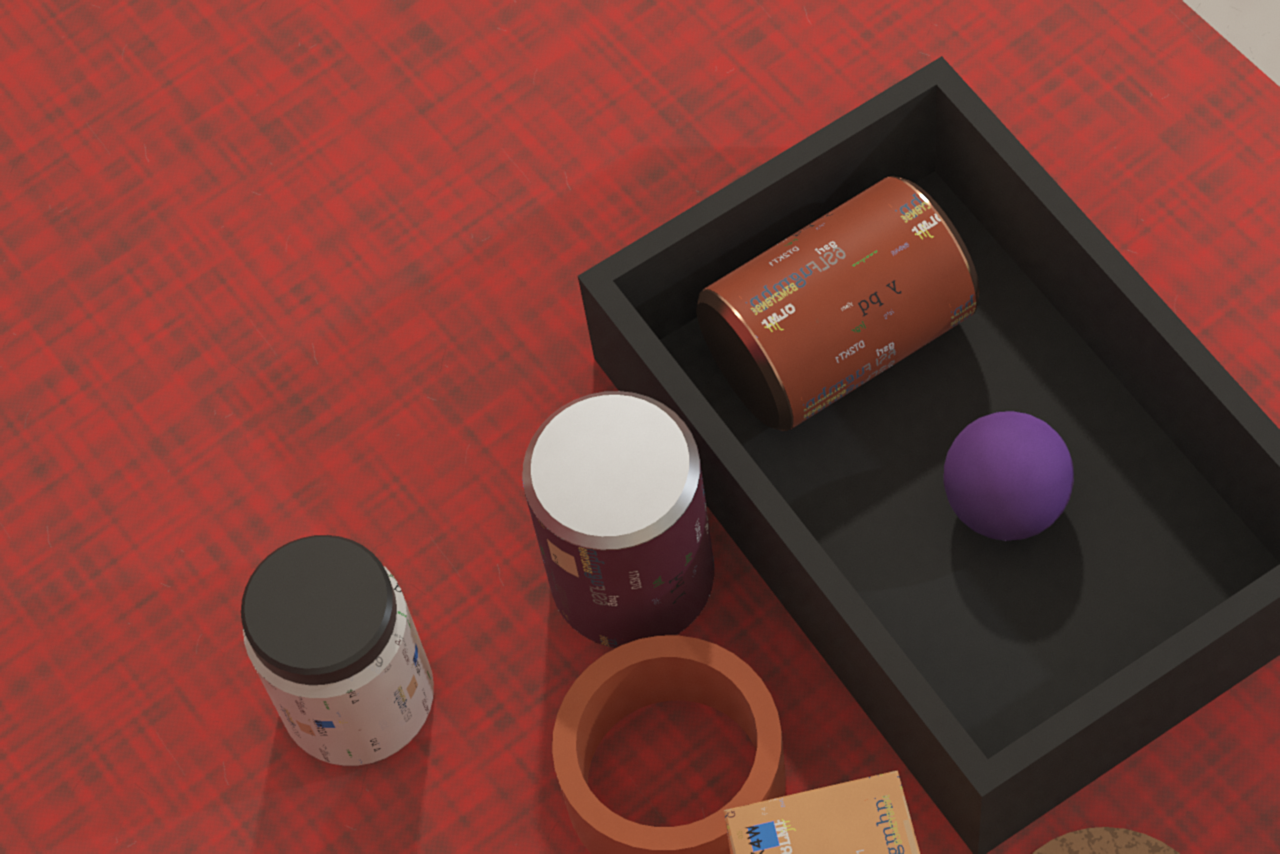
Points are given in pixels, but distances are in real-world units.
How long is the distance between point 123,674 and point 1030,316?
446 mm

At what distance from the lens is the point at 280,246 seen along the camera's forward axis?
134.2 centimetres

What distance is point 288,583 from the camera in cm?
114.1

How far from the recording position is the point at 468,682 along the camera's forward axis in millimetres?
1225

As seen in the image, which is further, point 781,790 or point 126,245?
point 126,245

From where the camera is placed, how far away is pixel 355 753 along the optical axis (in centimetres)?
119.3

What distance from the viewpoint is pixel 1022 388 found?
1268 mm

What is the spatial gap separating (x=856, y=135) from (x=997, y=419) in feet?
0.495

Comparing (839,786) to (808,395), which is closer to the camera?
(839,786)

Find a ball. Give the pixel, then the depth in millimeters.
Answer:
(1008, 476), 1188 millimeters

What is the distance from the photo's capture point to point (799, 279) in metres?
1.219

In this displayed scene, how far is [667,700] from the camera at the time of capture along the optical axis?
1212 mm

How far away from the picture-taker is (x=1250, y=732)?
3.883 feet

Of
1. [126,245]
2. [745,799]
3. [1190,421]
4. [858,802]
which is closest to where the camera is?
[858,802]

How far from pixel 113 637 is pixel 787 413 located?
32.1cm

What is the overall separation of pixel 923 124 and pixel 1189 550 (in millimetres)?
233

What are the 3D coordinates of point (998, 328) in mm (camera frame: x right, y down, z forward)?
(166, -46, 1284)

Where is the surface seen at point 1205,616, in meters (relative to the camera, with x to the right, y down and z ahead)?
(0.231, 0.077, 1.130)
